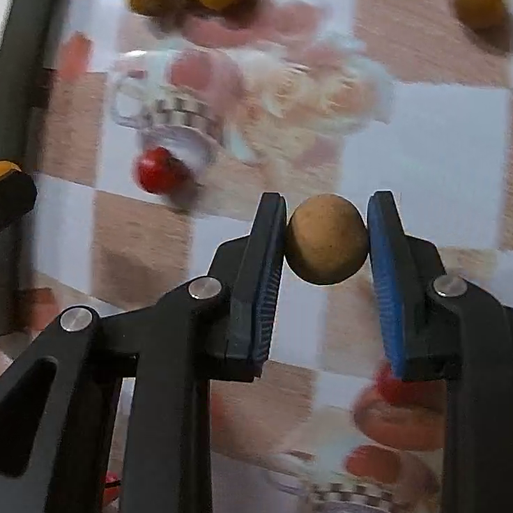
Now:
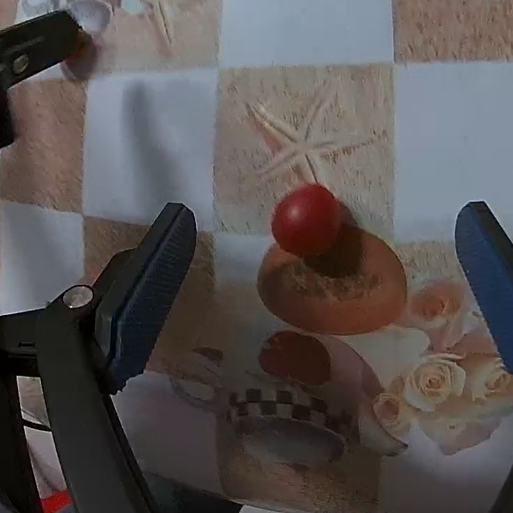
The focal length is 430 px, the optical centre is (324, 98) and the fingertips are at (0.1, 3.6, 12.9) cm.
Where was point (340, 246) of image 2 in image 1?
[427, 390]
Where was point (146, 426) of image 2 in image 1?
[231, 502]
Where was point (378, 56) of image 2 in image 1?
[484, 243]
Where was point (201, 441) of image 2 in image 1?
out of view
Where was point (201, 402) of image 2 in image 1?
[287, 488]
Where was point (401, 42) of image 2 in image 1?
[507, 232]
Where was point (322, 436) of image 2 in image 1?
out of view
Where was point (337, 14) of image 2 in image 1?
[451, 200]
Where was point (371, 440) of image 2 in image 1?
out of view
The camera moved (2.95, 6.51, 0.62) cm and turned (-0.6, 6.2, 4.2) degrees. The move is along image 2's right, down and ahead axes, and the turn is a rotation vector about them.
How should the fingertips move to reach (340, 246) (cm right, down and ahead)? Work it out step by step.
Same point in image 1: (427, 390)
Lens distortion: too large to triangulate
Estimated depth: about 14.3 cm
Right of the camera: about 0.6 cm
Down from the camera: about 5.1 cm
Offset = (right, down, depth) - fingertips = (0.6, 5.1, 14.3) - (0.1, 3.6, 12.9) = (0.5, 1.5, 1.4) cm
Would the fingertips close on that exact spot? maybe
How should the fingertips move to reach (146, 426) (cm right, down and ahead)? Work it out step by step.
Same point in image 1: (231, 502)
Lens distortion: too large to triangulate
Estimated depth: about 13.7 cm
Right of the camera: about -7.9 cm
Down from the camera: about 14.6 cm
Offset = (right, down, depth) - fingertips = (-7.9, 14.6, 13.7) - (0.1, 3.6, 12.9) = (-8.0, 11.0, 0.8) cm
Would the fingertips close on that exact spot? no
